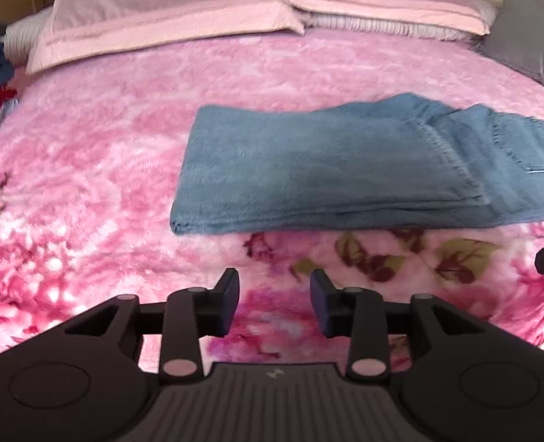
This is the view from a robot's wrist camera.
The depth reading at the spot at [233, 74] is 568 mm.
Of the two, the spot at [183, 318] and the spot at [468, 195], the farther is the spot at [468, 195].
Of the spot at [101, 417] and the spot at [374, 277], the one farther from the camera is the spot at [374, 277].
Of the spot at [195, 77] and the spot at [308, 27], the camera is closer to the spot at [195, 77].
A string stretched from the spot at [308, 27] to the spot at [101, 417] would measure 977 mm.
